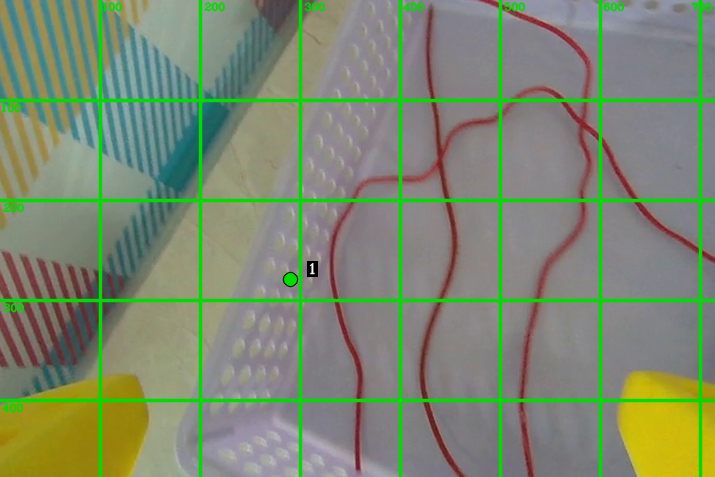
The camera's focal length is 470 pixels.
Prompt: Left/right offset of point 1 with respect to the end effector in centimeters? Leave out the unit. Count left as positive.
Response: +5.1

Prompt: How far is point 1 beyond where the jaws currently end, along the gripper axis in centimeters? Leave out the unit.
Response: 16.2

